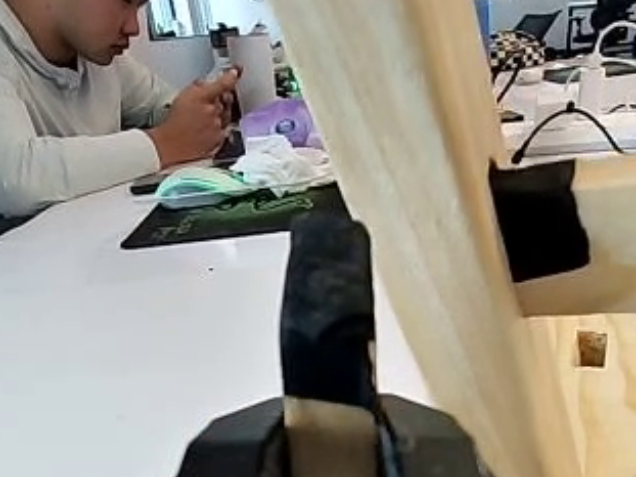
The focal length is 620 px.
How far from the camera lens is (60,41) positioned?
113.4 cm

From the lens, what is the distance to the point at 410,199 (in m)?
0.09

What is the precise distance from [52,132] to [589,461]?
1.09m

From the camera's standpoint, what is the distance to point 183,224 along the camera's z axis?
676 mm

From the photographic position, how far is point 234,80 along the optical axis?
118.5 cm

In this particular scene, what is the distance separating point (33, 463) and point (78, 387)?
0.07 metres

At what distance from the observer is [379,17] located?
8.6cm

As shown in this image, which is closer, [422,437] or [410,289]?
[422,437]

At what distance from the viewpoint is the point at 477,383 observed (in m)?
0.10

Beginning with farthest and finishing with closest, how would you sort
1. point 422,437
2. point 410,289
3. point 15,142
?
point 15,142 > point 410,289 > point 422,437

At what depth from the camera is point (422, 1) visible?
0.09 meters

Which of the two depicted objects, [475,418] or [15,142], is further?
[15,142]

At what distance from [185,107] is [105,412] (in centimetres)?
83.0

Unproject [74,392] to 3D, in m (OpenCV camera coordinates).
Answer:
(-0.136, 0.085, 0.337)

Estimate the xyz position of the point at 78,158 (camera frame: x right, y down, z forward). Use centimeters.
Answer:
(-33.6, -10.6, 92.2)

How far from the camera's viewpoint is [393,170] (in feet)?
0.30

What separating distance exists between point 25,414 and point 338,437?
29.2cm

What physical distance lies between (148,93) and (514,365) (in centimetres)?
140.2

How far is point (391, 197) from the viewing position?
95mm

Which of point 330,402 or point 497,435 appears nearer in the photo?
point 330,402

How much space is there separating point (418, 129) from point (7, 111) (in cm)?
96.8

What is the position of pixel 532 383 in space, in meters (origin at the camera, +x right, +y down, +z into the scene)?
(0.039, 0.026, 0.109)

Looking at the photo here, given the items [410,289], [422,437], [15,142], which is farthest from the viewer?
[15,142]
